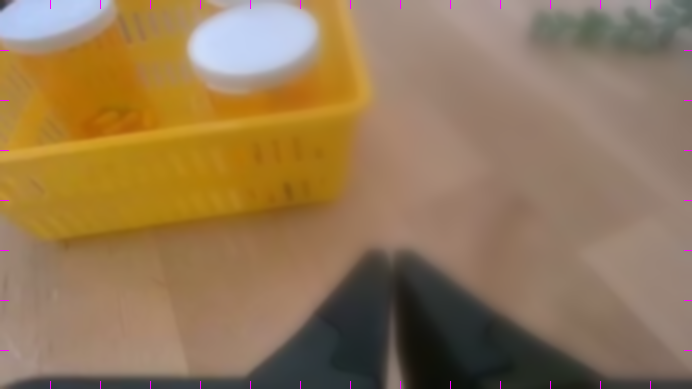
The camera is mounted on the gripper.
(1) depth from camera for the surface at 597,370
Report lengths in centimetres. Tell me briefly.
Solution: About 16.1 cm.
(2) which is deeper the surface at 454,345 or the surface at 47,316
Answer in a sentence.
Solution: The surface at 47,316 is further away.
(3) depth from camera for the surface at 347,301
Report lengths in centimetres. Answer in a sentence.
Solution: It's about 7.8 cm away.
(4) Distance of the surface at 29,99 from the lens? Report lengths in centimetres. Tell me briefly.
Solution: Looks like 22.0 cm.
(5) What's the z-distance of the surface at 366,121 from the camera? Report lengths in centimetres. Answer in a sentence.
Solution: Its depth is about 24.9 cm.
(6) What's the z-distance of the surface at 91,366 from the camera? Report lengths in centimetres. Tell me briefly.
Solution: Maybe 17.4 cm.
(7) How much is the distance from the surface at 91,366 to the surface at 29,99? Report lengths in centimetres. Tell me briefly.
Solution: Somewhere around 12.1 cm.
